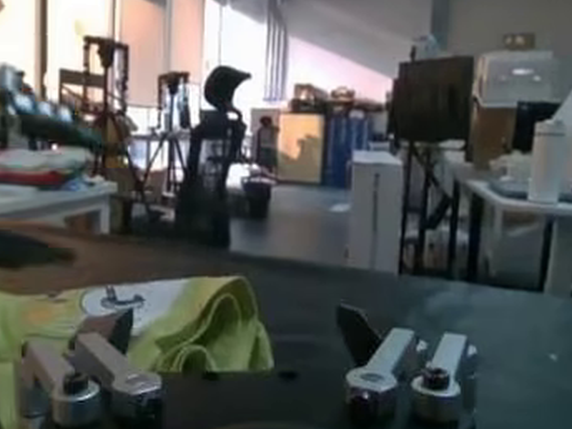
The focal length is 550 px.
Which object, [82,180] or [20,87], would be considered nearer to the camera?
[20,87]

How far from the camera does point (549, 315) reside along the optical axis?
0.599 meters

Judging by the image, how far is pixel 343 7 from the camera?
769.3cm

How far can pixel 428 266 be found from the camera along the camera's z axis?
12.335 ft

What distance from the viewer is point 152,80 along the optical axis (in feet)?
22.317

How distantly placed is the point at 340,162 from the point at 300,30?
1.957m

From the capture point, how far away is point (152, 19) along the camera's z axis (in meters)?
6.644

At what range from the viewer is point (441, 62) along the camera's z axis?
2243 millimetres

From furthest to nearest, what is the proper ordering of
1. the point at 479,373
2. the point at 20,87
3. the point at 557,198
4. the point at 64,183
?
the point at 557,198
the point at 64,183
the point at 479,373
the point at 20,87

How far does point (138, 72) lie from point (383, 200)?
19.106 feet

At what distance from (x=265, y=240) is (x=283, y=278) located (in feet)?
12.799

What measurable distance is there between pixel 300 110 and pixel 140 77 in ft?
8.089

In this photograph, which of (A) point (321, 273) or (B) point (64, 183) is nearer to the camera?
(A) point (321, 273)

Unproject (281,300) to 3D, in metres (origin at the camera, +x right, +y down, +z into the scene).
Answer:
(-0.006, 0.089, 0.581)

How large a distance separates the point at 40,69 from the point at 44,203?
4.508 meters

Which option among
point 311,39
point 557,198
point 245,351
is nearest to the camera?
point 245,351

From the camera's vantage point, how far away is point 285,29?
307.97 inches

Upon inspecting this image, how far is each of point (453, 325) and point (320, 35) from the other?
771.4 centimetres

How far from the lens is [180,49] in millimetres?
7369

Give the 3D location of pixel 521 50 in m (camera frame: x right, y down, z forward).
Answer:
(2.942, -2.079, 7.275)

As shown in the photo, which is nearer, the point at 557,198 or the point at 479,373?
the point at 479,373

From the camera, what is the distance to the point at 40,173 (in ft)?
4.021

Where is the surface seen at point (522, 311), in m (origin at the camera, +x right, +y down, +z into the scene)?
(0.240, 0.099, 0.604)
